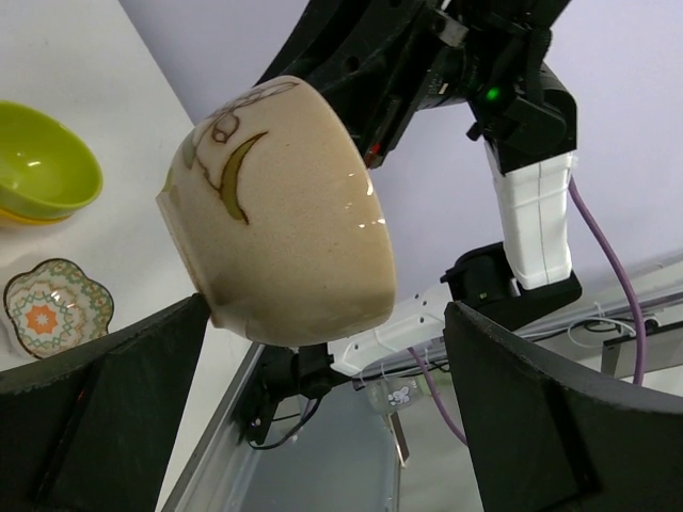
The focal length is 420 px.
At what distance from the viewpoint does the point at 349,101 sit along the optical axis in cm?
22.0

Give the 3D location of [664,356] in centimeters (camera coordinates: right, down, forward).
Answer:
(60.0, 18.1, 76.3)

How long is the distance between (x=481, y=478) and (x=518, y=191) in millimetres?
294

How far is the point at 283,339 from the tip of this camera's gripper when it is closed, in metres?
0.02

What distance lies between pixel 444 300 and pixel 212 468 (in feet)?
1.17

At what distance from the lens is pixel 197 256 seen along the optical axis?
0.14 m

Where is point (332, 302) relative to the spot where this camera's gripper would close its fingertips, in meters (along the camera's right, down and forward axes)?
(0.003, -0.003, -0.011)

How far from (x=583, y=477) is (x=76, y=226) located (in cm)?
52.2

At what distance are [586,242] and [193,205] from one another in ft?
2.74

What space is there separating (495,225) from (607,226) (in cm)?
21.3

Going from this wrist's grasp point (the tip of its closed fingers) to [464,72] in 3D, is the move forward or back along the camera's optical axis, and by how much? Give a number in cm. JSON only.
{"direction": "forward", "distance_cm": 11.2}

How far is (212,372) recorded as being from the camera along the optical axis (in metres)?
0.58

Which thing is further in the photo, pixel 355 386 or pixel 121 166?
pixel 355 386

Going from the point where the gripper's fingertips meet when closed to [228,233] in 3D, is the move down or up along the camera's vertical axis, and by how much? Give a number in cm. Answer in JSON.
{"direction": "up", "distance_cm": 2.6}

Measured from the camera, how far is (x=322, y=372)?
1.931 ft

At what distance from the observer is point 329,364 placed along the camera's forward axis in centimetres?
58.0

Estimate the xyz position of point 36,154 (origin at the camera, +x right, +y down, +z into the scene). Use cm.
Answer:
(-28.9, -10.0, 39.4)

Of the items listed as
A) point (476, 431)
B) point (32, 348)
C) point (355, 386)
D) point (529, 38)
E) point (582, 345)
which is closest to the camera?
point (476, 431)

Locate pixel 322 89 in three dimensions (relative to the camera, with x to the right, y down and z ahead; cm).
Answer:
(-0.8, -7.9, 19.4)

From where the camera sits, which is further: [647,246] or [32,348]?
[647,246]

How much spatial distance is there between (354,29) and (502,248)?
37.0 cm

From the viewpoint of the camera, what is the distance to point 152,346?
0.11 metres

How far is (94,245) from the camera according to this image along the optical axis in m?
0.47

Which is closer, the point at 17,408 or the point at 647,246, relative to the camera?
the point at 17,408

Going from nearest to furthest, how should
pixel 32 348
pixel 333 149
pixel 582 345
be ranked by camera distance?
pixel 333 149, pixel 32 348, pixel 582 345

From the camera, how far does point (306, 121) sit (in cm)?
13.6

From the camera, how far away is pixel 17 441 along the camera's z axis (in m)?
0.06
